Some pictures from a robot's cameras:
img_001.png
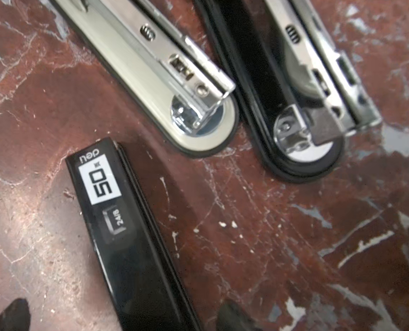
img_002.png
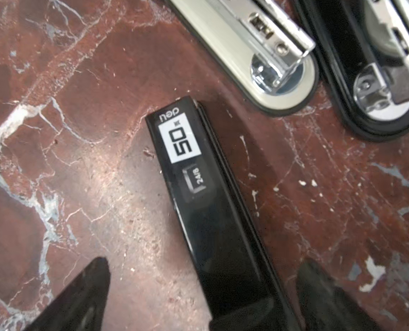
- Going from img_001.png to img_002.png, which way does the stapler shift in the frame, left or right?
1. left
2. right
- 2
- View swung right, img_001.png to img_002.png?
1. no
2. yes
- 1
